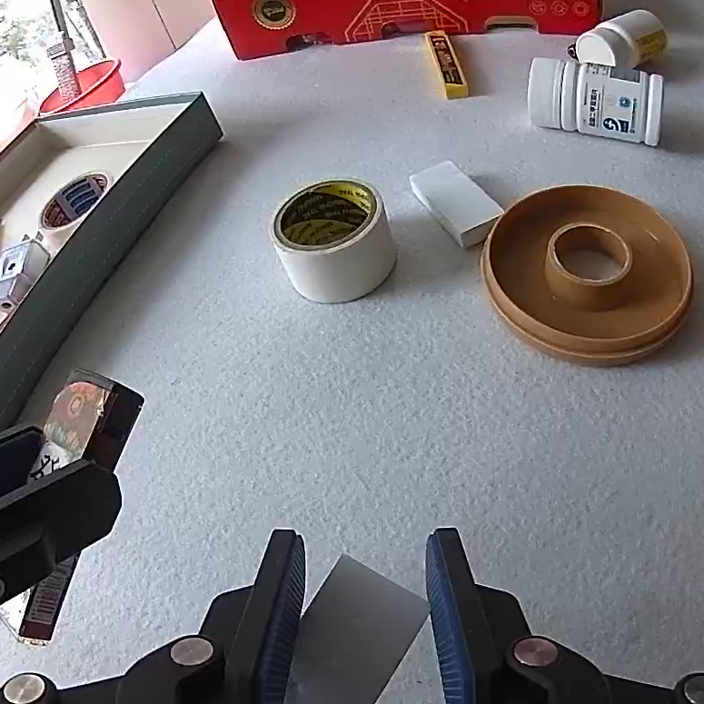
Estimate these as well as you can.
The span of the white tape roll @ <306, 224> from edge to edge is 1.7 inches.
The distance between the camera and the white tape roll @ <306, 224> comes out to 9.3 inches.
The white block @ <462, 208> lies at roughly 8.9 inches from the camera.
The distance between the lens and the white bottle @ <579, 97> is 9.0 inches.
